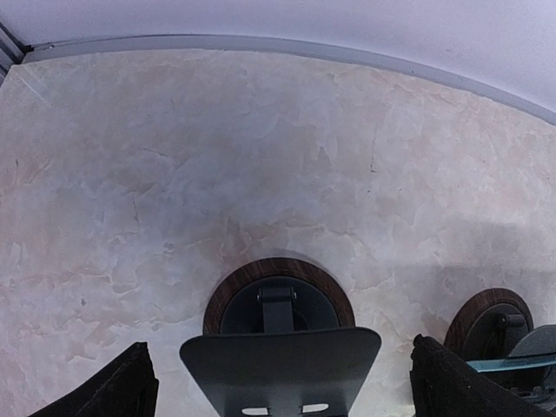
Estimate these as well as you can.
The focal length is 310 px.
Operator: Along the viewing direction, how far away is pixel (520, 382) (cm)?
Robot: About 12.1cm
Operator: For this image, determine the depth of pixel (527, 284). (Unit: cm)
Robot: About 19.0cm
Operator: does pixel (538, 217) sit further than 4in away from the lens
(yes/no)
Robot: Yes
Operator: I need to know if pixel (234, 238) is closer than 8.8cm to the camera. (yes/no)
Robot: No
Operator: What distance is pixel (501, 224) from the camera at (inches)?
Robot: About 7.9in
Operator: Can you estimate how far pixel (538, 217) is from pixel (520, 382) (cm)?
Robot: About 15.2cm
